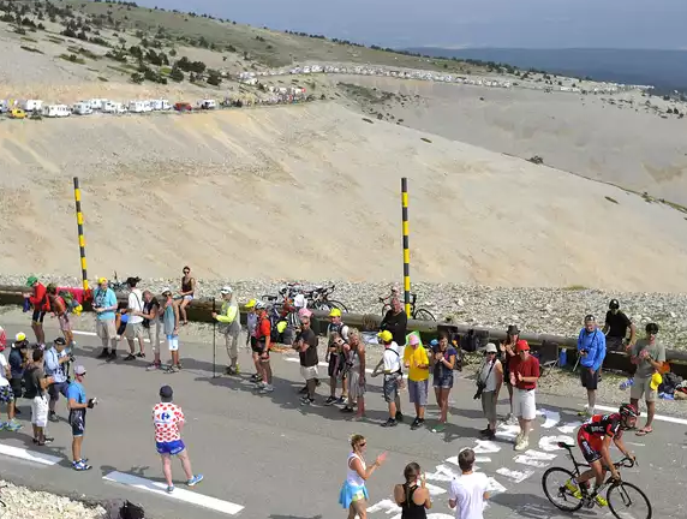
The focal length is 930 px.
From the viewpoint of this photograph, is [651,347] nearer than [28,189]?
Yes

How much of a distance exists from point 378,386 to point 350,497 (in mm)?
5677

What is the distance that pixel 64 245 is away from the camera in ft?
110

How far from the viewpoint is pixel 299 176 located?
147 feet

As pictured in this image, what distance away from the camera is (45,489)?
12.2 metres

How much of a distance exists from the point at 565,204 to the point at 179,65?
34.6 m

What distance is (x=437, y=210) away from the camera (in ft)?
141

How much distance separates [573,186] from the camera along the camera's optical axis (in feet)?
165

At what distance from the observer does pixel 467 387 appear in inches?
639

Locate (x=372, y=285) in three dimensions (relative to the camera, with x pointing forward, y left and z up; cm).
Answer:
(2494, -78, -69)

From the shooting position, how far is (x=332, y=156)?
159 ft

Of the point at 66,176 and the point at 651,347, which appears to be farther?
the point at 66,176

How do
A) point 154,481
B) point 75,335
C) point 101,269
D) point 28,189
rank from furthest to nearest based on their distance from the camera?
1. point 28,189
2. point 101,269
3. point 75,335
4. point 154,481

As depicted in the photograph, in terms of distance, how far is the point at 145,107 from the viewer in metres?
50.2

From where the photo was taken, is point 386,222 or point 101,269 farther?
point 386,222

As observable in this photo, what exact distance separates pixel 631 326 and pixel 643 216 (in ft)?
109

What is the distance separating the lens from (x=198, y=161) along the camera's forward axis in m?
43.7

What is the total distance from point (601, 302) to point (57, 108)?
3308cm

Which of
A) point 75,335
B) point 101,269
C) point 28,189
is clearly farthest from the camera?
point 28,189

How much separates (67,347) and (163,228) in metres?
22.3

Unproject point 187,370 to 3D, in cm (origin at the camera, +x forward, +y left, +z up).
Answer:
(1735, 291, -208)

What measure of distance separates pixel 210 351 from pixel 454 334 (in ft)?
16.0

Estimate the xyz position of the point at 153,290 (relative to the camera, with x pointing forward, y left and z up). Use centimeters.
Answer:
(2282, 469, -76)
